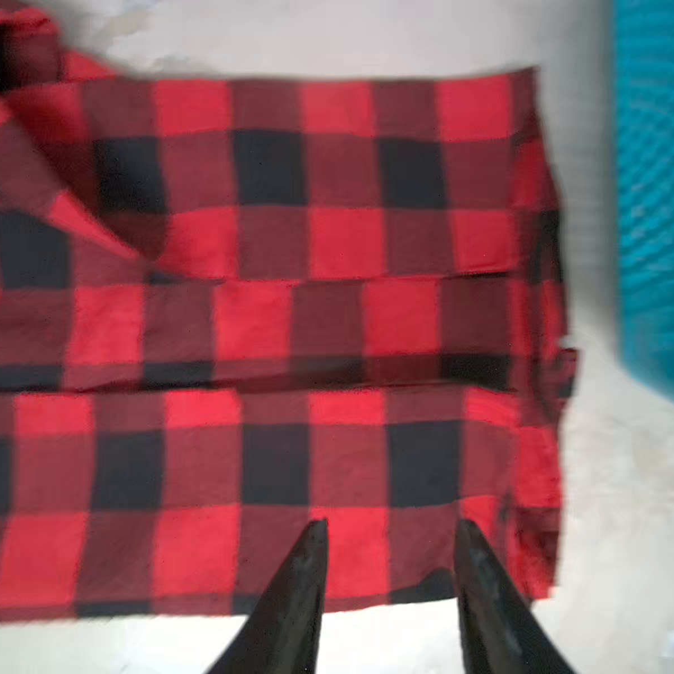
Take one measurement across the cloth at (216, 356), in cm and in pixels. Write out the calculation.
True size ≈ 25.5 cm
Opposite edges: (216, 81), (216, 613)
Size in the image = 613 - 81 = 532 px
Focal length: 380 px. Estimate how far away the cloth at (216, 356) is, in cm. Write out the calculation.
Distance = focal length × true size / size in the image = 380 × 25.5 / 532 = 18.2 cm
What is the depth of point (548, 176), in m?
0.217
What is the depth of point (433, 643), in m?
0.209
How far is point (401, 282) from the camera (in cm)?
20.6
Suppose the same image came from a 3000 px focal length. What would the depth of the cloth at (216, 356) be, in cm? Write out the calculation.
Distance = focal length × true size / size in the image = 3000 × 25.5 / 532 = 143.8 cm
